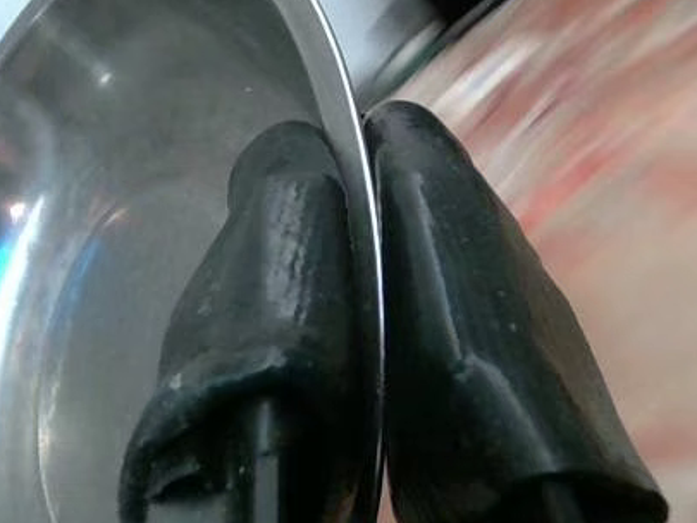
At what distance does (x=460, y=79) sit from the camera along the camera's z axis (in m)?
0.694

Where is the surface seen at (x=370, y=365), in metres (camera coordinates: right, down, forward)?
(0.002, 0.010, 0.068)

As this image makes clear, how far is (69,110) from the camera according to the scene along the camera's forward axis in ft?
0.614

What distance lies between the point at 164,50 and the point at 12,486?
12.1cm

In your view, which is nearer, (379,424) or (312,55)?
(379,424)

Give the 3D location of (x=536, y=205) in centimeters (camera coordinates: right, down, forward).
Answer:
(11.4, -3.4, 42.4)

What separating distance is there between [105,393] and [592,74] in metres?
0.444

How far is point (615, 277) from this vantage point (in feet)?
1.057

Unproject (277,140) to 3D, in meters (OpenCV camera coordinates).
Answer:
(-0.009, -0.015, 0.087)

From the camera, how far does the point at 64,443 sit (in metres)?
0.183

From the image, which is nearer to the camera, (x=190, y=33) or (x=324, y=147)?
(x=324, y=147)

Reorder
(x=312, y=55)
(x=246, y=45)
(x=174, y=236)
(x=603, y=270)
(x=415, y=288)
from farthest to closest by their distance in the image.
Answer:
(x=603, y=270)
(x=174, y=236)
(x=246, y=45)
(x=312, y=55)
(x=415, y=288)

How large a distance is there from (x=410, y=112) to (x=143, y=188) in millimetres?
109

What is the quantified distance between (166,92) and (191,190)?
25 millimetres

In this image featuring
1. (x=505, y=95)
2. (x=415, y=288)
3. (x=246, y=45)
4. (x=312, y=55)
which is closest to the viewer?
(x=415, y=288)

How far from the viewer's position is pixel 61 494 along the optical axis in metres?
0.180

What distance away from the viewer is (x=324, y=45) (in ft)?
0.287

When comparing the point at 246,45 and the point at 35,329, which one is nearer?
the point at 246,45

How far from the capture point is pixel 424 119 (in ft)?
0.284

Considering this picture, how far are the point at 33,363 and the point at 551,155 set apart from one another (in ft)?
1.178

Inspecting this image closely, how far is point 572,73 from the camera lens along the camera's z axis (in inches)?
20.96

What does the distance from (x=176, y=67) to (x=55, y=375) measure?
0.091 metres

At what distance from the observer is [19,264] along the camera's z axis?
20.1 cm
